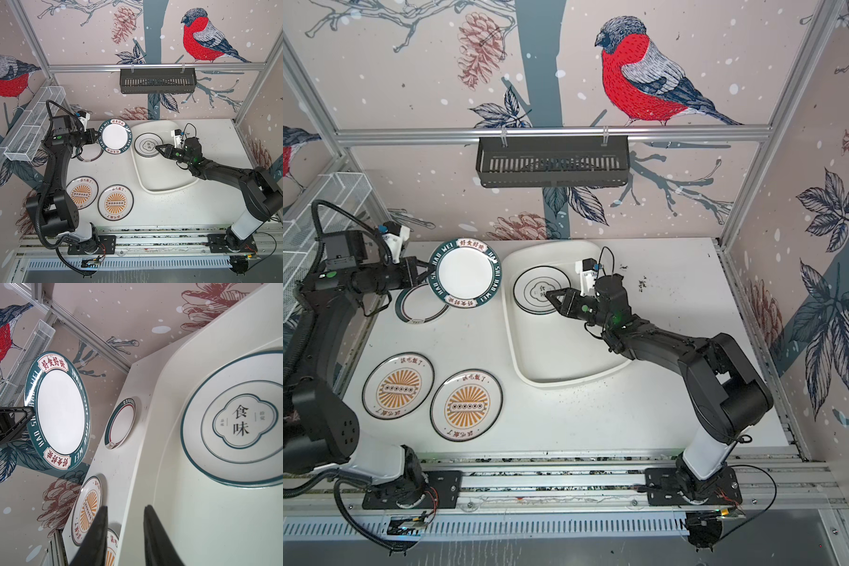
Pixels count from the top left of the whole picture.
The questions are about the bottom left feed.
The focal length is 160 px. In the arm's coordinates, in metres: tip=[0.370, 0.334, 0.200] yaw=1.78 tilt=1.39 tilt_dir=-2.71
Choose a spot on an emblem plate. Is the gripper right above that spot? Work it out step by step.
Emblem plate: pixel (262, 420)
Where the gripper would land: (250, 551)
Gap right in the picture ≈ 0.084 m
Gap up in the picture ≈ 0.113 m
Picture right, in the arm's axes = (cos(yaw), sin(yaw)) = (cos(1.78), sin(1.78)) = (-0.208, 0.978)
Picture up, in the arm's axes = (-sin(yaw), cos(yaw)) = (-0.978, -0.208)
Move = gap right × picture right + gap up × picture up = 0.084 × (-0.208, 0.978) + 0.113 × (-0.978, -0.208) = (-0.128, 0.059) m
Goal = tip + move = (0.370, 0.334) + (-0.128, 0.059) = (0.242, 0.393) m
Distance to move = √((-0.128)² + 0.059²) = 0.141 m
Lined up (within 0.02 m)? 0.141 ≥ 0.02, so no
